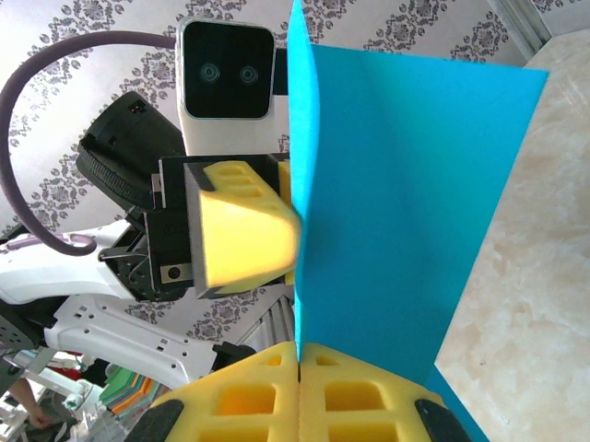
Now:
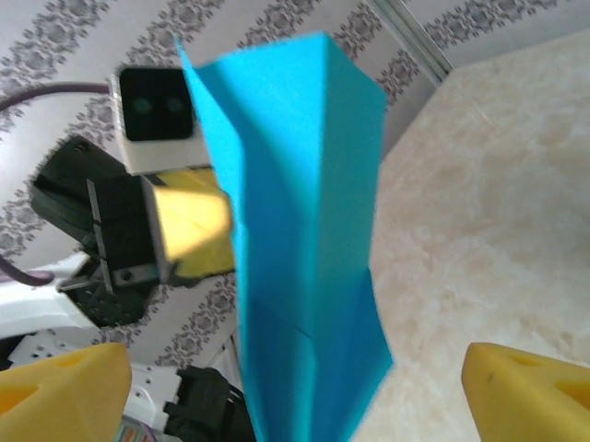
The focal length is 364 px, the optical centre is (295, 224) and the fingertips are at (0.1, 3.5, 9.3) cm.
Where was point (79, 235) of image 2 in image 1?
[125, 205]
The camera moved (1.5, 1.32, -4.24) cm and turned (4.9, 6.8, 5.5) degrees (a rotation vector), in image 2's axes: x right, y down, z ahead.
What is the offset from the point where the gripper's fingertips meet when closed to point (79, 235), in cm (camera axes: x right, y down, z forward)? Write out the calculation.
In image 1: (125, 205)
Lens distortion: small
Without the rotation = (125, 205) rotated by (-4.9, -6.8, -5.5) degrees = (69, 256)
Parallax in y = 256 - 235 = 21 px
Pixels from centre = 256 - 224 = 32 px
Depth = (focal length × move down - pixels from centre × move ahead) / parallax = (364 × 1.32 - 32 × (-4.24)) / 21 = (480.48 - (-135.68)) / 21 = 616.16 / 21 = 29.3 cm
Right of the camera = (x - centre x) × depth / focal length = (79 - 295) × 29.3 / 364 = -17.4 cm
Down from the camera = (y - centre y) × depth / focal length = (235 - 224) × 29.3 / 364 = 0.9 cm
From the fingertips = (right, down, depth) - fingertips = (-17.4, 0.9, 29.3) - (0.1, 3.5, 9.3) = (-17.5, -2.6, 20.0) cm
Between the fingers? no
